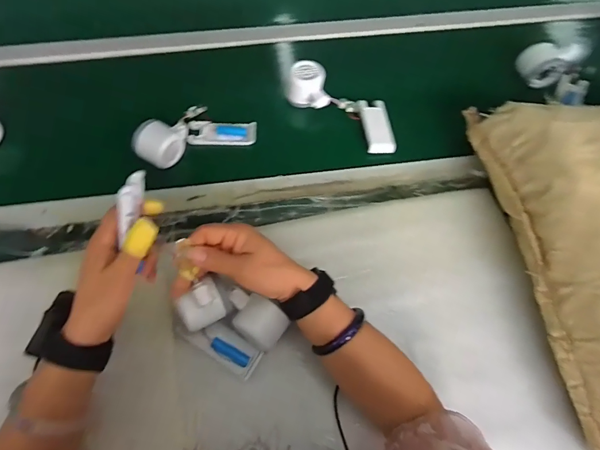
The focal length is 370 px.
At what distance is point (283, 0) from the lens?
765 mm

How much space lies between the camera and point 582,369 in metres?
0.433

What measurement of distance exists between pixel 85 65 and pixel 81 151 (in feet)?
0.481

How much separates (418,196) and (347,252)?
145 millimetres

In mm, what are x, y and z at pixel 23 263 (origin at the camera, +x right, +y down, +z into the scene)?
(-351, 49, 438)

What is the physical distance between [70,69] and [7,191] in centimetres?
22.6

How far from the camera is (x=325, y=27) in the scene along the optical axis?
30.33 inches

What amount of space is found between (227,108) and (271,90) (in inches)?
4.19

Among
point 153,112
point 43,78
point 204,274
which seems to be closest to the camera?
point 204,274

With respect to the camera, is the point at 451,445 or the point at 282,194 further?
the point at 282,194

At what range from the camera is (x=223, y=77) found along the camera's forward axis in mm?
777

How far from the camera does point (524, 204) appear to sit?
1.607ft

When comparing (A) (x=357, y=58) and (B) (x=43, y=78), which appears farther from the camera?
(A) (x=357, y=58)

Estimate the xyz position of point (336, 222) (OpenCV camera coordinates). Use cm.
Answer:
(4.9, -0.4, 52.7)

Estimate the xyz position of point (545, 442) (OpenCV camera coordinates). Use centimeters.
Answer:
(26.8, 23.9, 43.4)

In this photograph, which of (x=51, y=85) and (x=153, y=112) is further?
(x=153, y=112)

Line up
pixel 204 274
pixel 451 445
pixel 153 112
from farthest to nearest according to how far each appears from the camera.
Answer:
pixel 153 112, pixel 204 274, pixel 451 445

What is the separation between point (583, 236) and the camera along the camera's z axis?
0.433 m

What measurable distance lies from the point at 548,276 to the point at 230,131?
47.1 centimetres

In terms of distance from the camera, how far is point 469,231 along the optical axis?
1.720 feet

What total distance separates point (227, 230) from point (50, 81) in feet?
1.471

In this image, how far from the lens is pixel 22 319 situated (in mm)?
422

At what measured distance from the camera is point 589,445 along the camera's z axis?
42.7 cm
